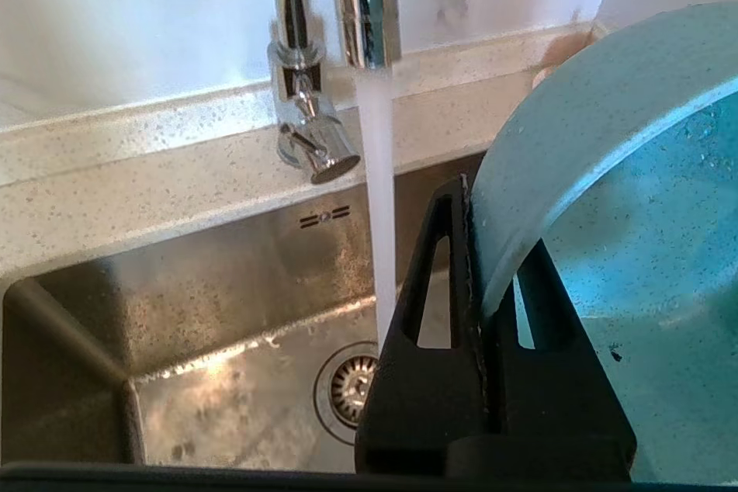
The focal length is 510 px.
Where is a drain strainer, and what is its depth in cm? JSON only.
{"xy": [345, 374], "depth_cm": 56.2}
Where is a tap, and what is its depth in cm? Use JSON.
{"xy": [314, 145], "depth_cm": 36.0}
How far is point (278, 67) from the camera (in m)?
0.398
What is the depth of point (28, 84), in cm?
38.7
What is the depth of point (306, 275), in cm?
53.2
